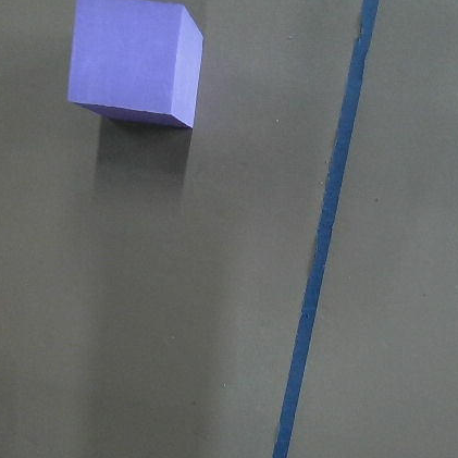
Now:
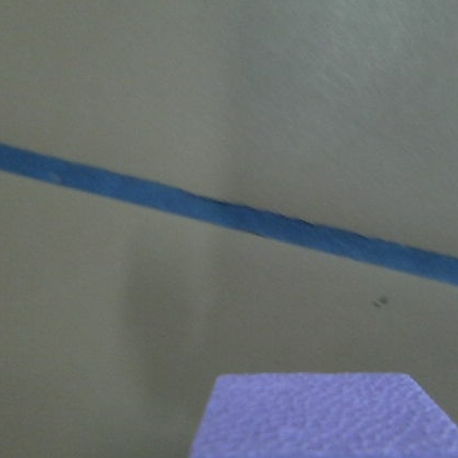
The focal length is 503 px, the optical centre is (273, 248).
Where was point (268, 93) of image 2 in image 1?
out of view
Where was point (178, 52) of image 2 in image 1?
out of view
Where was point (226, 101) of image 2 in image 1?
out of view
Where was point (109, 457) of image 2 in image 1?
out of view
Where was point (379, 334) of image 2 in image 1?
out of view
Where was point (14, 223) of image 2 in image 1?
out of view
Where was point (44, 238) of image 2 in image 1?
out of view
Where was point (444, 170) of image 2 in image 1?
out of view
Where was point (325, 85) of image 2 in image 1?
out of view
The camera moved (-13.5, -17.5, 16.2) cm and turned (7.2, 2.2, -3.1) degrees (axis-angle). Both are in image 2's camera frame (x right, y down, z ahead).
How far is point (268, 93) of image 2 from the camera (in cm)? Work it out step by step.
In image 1: out of view, so can't triangulate
Estimated depth ≈ 19.3 cm
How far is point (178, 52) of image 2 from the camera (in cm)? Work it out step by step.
In image 1: out of view, so can't triangulate
Estimated depth ≈ 19.4 cm
